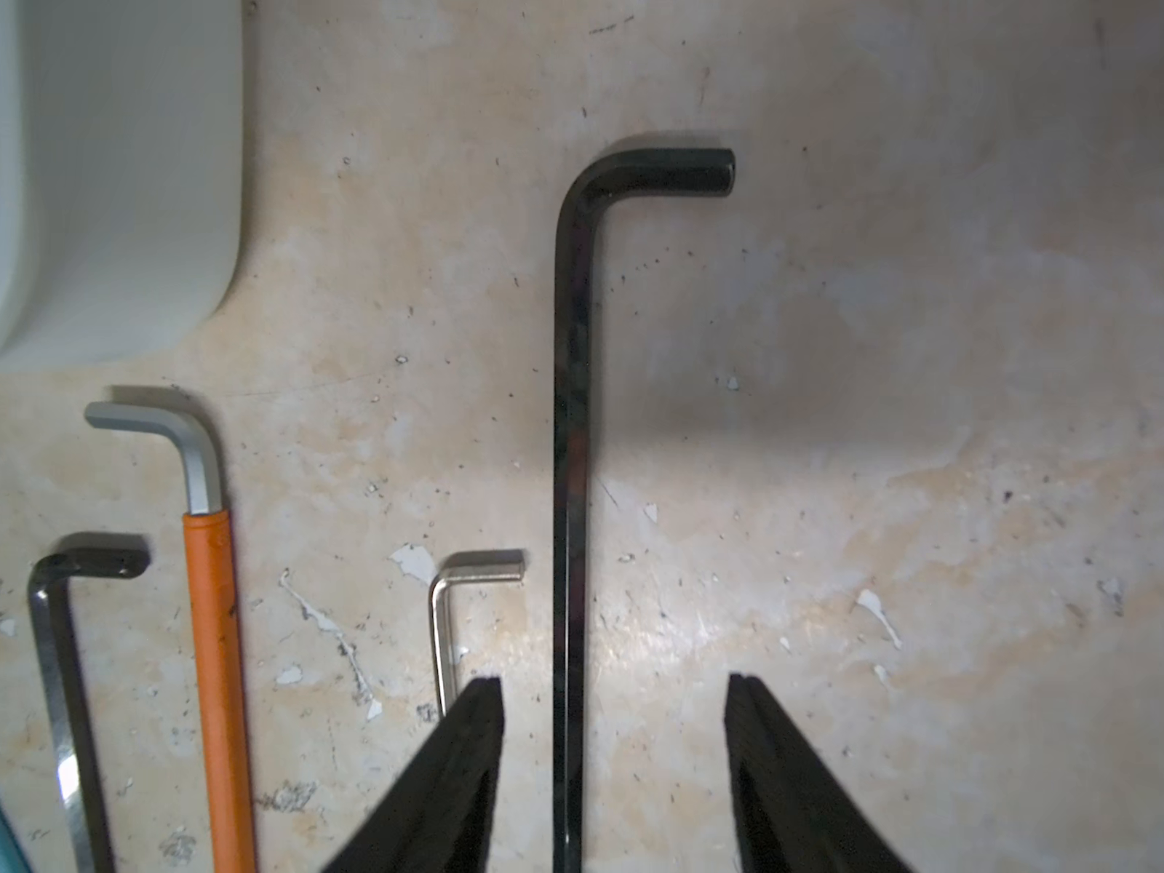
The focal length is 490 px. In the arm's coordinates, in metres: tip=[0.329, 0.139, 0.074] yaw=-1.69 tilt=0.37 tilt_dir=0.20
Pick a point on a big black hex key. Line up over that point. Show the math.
Big black hex key: pixel (642, 171)
Where the gripper would land: (615, 580)
Gap right in the image ~ 0.006 m
Gap up in the image ~ 0.109 m
Image right, in the arm's axes = (cos(yaw), sin(yaw)) = (cos(-1.69), sin(-1.69)) = (-0.119, -0.993)
Image up, in the arm's axes = (-sin(yaw), cos(yaw)) = (0.993, -0.119)
Move = gap right * image right + gap up * image up = 0.006 * (-0.119, -0.993) + 0.109 * (0.993, -0.119) = (0.108, -0.019) m
Target = tip + move = (0.329, 0.139) + (0.108, -0.019) = (0.437, 0.120) m
Distance to move = sqrt(0.108**2 + (-0.019)**2) = 0.110 m
Lined up to begin with (within 0.02 m)? 0.110 >= 0.02, so no
